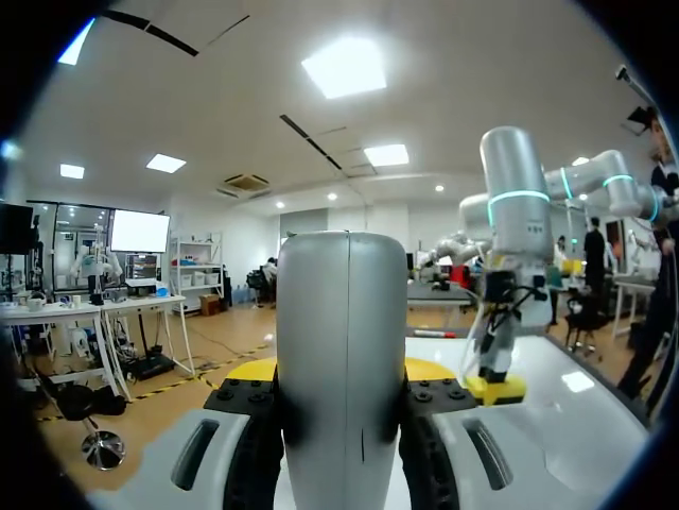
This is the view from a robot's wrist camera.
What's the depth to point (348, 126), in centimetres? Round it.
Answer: 235
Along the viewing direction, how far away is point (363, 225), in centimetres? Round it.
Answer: 513
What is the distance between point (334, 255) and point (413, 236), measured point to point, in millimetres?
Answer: 4970
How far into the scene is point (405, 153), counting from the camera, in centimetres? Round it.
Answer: 297
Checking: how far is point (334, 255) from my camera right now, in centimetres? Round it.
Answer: 8
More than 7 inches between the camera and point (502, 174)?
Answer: yes
